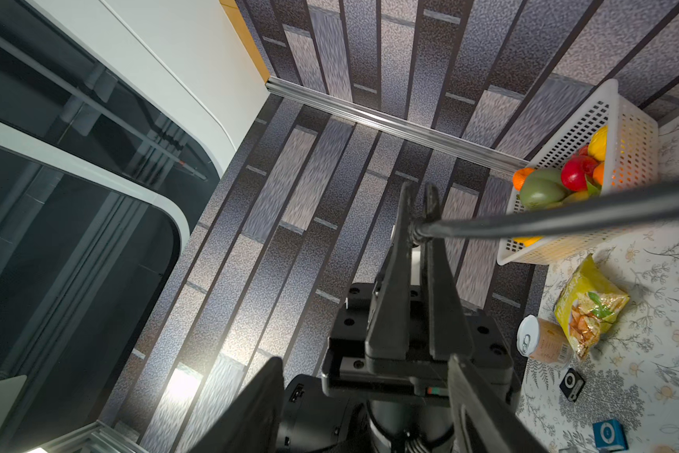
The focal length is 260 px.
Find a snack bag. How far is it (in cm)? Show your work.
Position in the image: (590, 303)
Endpoints: (564, 331), (609, 280)
Apparent size = √((609 − 564)² + (331 − 280)²) = 68 px
Actual size ≈ 10.7 cm
Distance from the camera = focal length × actual size / apparent size = 260 × 10.7 / 68 = 40.9 cm
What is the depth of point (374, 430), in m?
0.17
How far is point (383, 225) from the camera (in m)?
0.76
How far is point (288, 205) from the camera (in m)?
0.79
